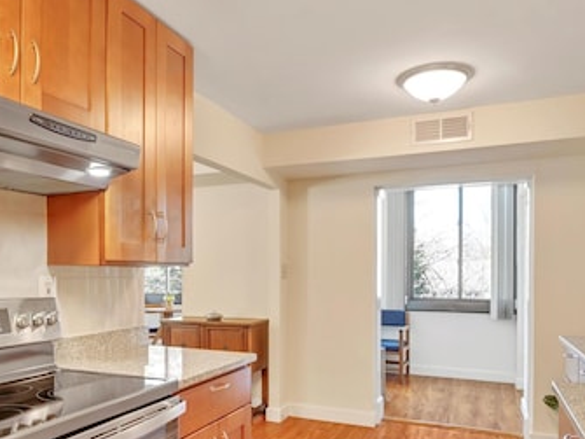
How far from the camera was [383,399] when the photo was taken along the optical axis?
4571 mm

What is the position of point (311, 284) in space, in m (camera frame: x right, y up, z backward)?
(0.15, -0.58, -4.41)

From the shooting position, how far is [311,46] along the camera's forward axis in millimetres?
2574

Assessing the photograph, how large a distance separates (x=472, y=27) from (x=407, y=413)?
3.32 meters

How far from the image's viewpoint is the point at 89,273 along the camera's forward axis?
2174 millimetres

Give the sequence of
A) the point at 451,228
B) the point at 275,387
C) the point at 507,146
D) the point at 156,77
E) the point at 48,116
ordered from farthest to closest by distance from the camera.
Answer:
1. the point at 451,228
2. the point at 275,387
3. the point at 507,146
4. the point at 156,77
5. the point at 48,116

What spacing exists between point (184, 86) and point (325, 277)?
2374 millimetres

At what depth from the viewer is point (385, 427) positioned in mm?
4061

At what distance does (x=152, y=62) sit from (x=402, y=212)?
4777mm

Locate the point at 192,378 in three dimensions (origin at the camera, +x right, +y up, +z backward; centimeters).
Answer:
(-36, -58, -176)

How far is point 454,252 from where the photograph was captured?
6371mm

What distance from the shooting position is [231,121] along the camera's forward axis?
3593 millimetres

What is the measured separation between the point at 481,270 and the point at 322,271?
2.74m

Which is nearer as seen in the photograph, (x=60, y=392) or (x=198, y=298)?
(x=60, y=392)

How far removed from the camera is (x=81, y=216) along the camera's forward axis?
194cm

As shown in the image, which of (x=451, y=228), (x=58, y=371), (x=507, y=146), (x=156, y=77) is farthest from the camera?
(x=451, y=228)

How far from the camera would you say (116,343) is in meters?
2.21

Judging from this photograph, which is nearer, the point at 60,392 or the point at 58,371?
the point at 60,392

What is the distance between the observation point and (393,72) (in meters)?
2.89

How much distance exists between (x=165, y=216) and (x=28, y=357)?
82 centimetres

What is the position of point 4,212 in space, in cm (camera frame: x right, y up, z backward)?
(-108, 2, -182)

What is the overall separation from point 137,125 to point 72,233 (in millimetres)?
516

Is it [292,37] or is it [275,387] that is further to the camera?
[275,387]
